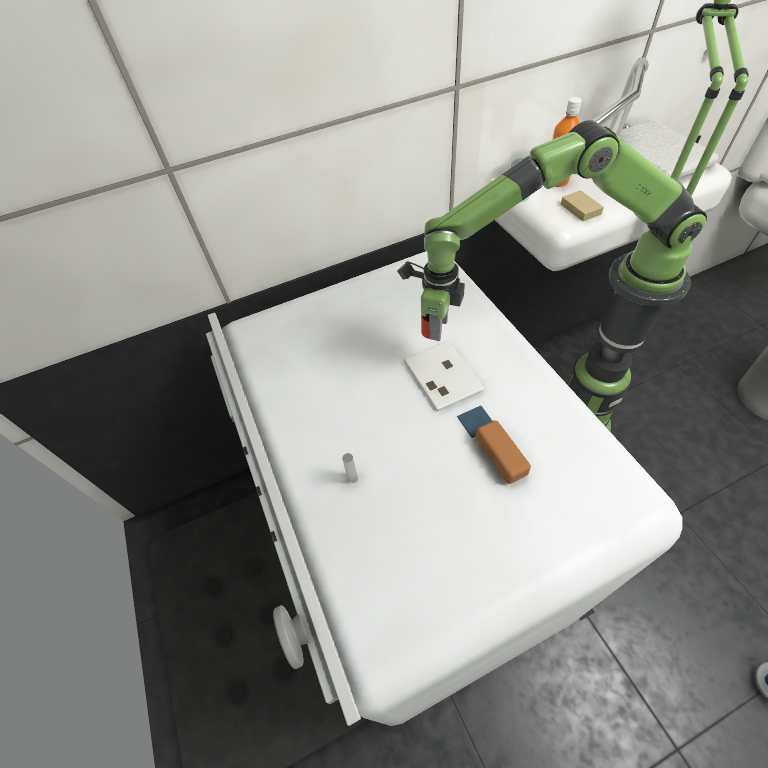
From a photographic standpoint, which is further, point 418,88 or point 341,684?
point 418,88

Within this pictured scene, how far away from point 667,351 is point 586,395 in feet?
3.412

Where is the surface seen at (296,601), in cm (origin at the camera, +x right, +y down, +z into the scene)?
(-14.8, 36.8, 79.7)

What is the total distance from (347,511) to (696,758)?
127.1 cm

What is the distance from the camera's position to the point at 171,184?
102.1 cm

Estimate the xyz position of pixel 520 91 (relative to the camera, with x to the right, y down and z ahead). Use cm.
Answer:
(35.4, -75.9, 122.4)

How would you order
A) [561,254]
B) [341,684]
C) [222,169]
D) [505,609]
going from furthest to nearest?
[561,254]
[222,169]
[505,609]
[341,684]

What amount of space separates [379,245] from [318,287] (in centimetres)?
21.8

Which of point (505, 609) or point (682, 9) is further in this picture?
point (682, 9)

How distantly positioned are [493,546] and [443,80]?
3.426 ft

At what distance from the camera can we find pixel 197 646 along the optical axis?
4.989 feet

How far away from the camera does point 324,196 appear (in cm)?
119.8

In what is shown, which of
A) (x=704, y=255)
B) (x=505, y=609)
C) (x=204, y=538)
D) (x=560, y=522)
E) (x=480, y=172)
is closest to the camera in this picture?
(x=505, y=609)

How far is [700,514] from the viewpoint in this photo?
1.677 metres

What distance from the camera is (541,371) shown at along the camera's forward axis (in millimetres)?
1051

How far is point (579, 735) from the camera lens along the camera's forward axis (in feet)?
4.371

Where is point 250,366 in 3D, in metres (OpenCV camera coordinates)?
(-0.316, -0.041, 1.117)

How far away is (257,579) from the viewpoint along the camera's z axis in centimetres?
163.3

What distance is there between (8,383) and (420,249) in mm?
1168

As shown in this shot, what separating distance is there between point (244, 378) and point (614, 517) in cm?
82.2

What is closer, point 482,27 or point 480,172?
point 482,27

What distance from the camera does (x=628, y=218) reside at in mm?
1221

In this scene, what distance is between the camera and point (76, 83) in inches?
32.83
